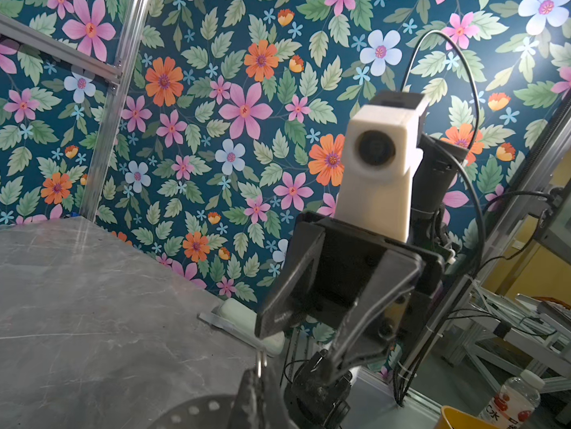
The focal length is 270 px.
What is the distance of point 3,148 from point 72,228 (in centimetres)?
22.5

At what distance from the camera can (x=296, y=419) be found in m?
0.416

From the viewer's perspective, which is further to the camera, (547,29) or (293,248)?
(547,29)

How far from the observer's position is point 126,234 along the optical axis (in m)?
0.819

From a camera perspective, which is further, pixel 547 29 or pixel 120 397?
pixel 547 29

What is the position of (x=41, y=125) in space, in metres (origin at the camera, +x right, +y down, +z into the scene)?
(-0.577, -0.196, 0.601)

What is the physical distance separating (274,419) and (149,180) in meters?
0.840

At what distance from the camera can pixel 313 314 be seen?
0.670 feet

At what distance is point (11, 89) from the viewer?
52.3cm

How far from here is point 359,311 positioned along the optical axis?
13.5cm

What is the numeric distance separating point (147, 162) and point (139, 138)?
0.067 m

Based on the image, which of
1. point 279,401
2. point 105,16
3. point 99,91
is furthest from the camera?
point 99,91

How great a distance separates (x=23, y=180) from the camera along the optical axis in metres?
0.605

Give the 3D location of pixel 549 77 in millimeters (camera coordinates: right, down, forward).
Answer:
(524, -254, 613)

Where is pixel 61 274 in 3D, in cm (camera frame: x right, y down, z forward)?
(-47.5, 11.9, 53.1)

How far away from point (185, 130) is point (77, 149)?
0.985 feet

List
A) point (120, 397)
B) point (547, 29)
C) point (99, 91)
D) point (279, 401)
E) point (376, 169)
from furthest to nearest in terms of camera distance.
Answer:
point (99, 91) → point (547, 29) → point (120, 397) → point (376, 169) → point (279, 401)

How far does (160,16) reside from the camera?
28.41 inches

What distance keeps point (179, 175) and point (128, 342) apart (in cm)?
44.5

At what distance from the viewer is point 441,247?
0.901 feet

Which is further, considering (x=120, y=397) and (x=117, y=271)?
(x=117, y=271)

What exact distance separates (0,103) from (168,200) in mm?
396

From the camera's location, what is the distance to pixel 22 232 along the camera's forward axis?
58.1 centimetres
